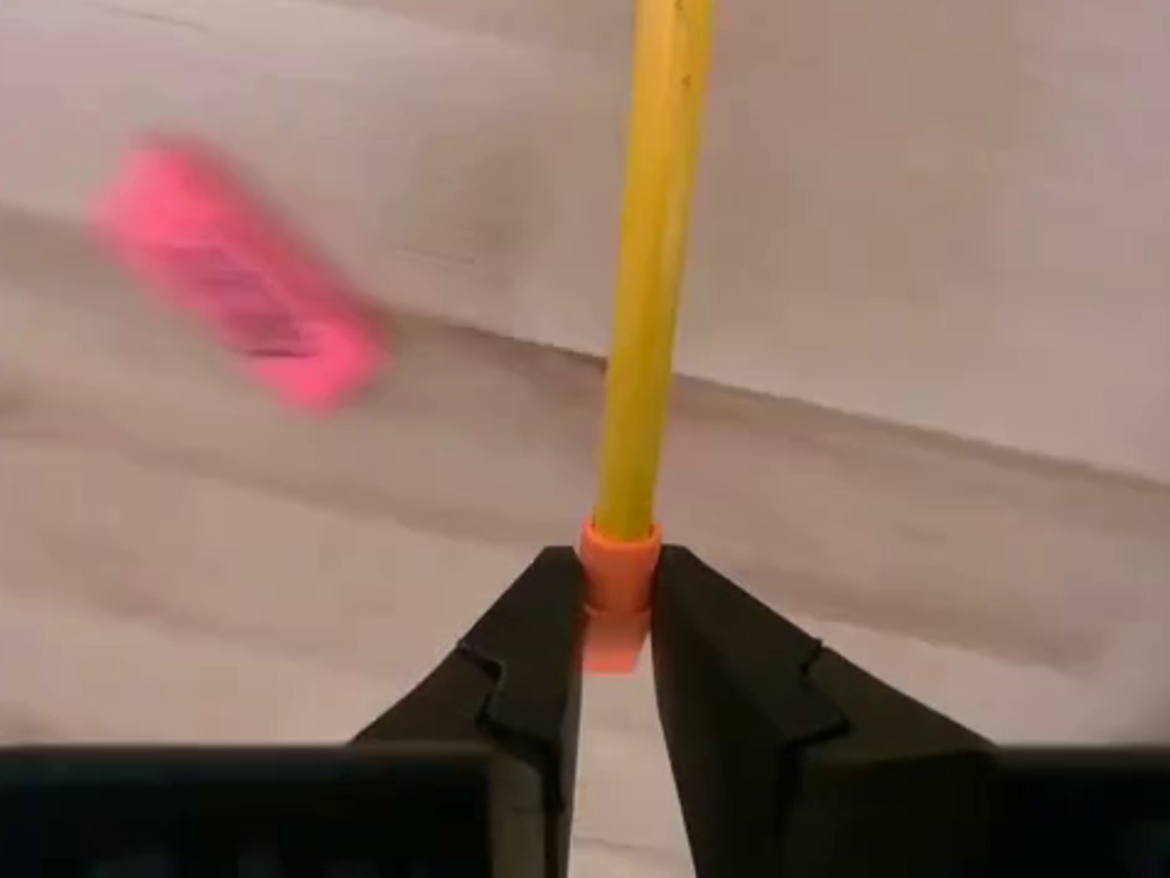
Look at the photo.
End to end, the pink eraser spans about 2 in.
